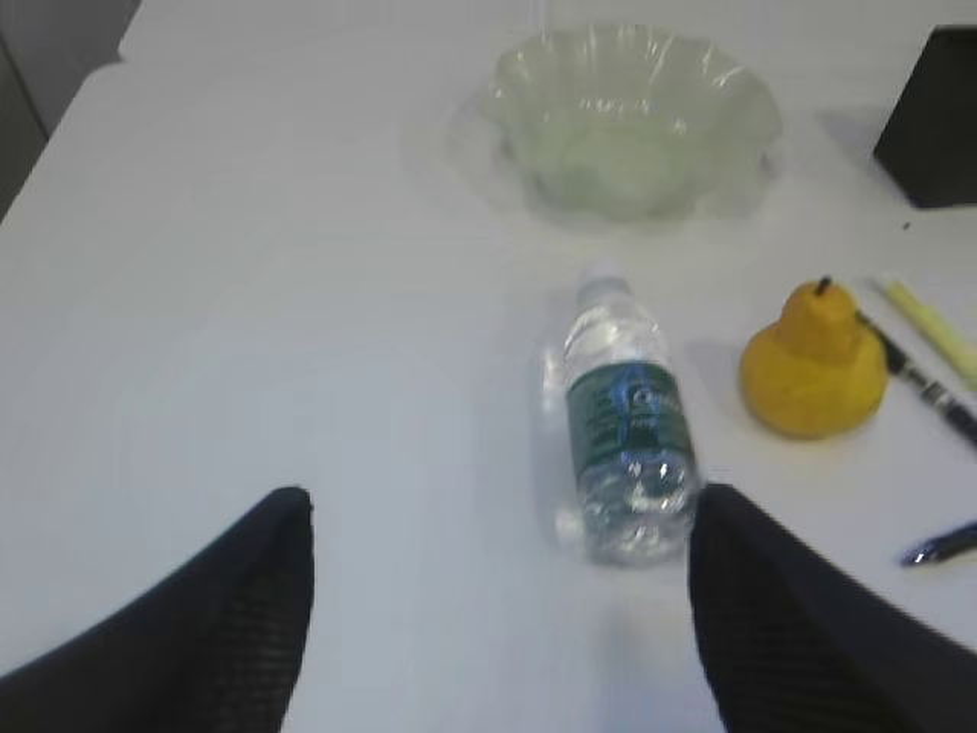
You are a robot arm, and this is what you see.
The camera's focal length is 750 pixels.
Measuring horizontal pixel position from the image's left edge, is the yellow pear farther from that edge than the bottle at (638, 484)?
Yes

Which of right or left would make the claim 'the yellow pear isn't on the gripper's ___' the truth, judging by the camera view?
Left

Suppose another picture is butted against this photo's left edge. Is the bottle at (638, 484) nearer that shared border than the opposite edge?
No

